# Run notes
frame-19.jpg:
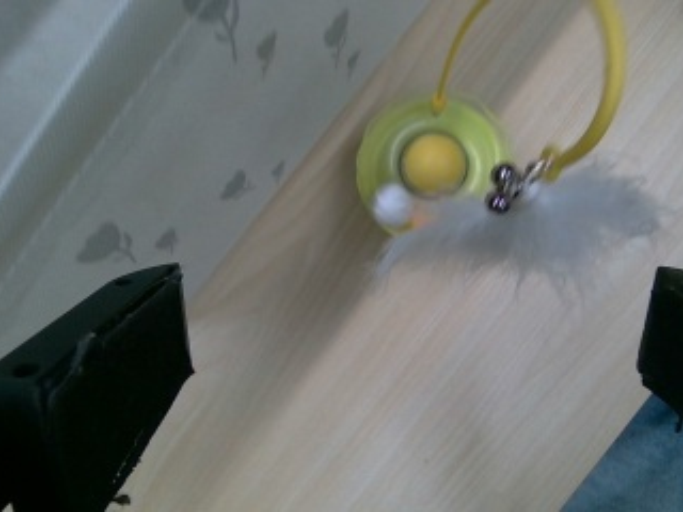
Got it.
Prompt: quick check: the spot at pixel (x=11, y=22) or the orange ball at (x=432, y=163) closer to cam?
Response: The orange ball at (x=432, y=163)

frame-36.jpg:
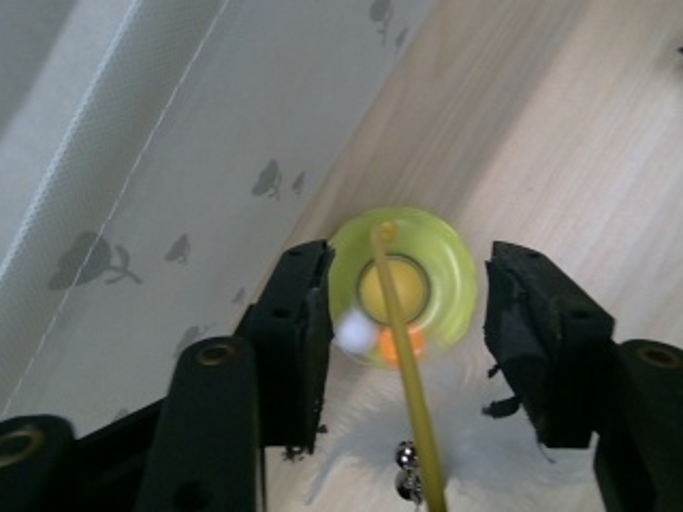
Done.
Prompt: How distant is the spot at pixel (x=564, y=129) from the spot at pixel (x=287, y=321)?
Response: Roughly 25.8cm

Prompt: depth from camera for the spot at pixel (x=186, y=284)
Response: Roughly 19.8cm

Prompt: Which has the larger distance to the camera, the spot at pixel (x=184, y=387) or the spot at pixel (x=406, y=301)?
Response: The spot at pixel (x=406, y=301)

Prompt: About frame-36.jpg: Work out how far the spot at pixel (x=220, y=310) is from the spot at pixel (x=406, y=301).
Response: Roughly 10.2cm

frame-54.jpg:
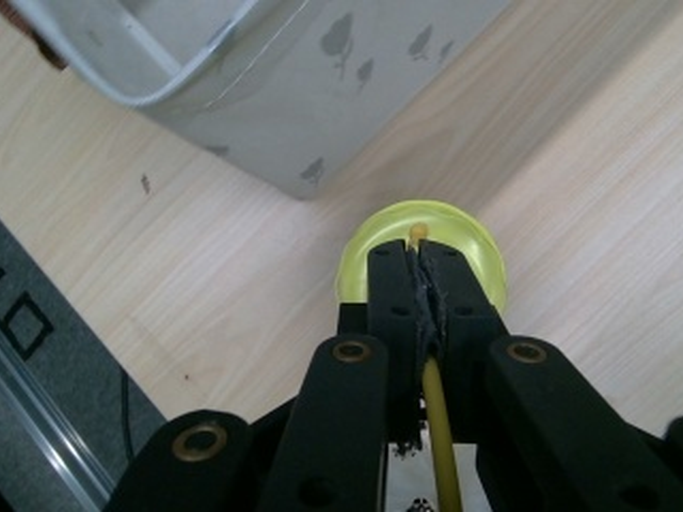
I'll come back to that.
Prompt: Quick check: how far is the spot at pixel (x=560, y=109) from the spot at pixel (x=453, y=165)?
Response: Roughly 8.0cm

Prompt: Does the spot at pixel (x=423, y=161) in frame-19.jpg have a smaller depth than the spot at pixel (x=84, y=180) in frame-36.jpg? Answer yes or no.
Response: No

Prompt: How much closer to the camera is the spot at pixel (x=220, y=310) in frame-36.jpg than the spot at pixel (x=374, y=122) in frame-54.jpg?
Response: 4.1cm

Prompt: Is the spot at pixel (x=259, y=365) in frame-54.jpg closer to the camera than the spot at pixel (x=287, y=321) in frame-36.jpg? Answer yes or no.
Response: No

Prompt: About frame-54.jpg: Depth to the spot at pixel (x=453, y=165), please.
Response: Roughly 31.7cm

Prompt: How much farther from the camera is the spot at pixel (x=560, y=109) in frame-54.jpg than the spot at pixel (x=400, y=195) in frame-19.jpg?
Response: 4.7cm

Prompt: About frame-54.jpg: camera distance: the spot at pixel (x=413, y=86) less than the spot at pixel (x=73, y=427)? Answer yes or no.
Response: Yes

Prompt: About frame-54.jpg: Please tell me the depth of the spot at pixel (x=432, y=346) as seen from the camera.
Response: Roughly 9.4cm

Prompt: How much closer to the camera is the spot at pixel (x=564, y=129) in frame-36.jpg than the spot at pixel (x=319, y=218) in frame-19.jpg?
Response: 4.2cm

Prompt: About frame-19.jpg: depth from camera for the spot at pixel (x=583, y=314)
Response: Roughly 28.8cm

